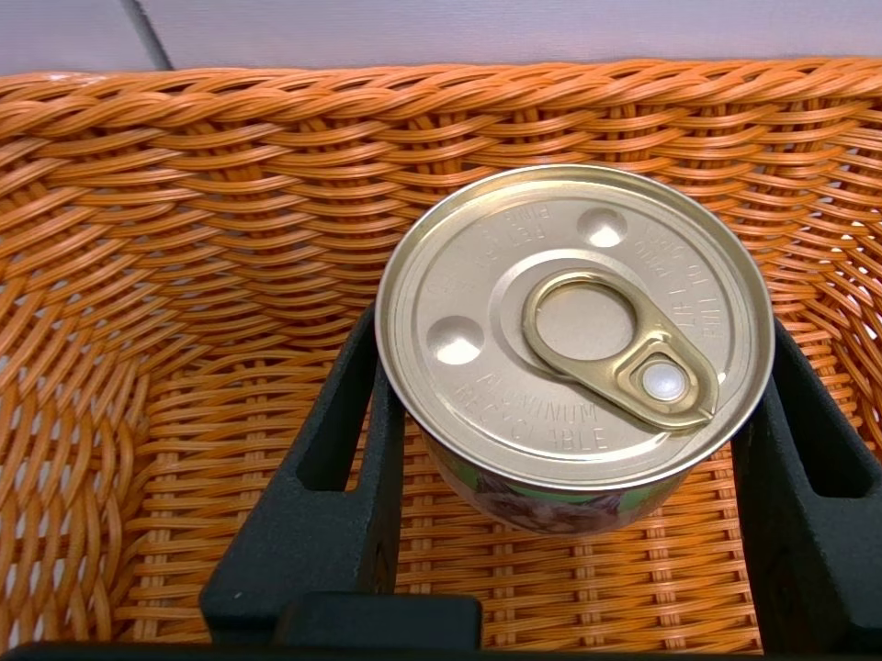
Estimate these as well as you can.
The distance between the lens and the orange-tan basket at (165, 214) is 15.1 cm.
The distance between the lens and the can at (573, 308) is 10.4 cm.
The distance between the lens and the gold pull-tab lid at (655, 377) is 9.6 cm.
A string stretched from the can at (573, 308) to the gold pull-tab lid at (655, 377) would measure 1.8 cm.
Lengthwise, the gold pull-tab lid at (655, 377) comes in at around 3.5 cm.
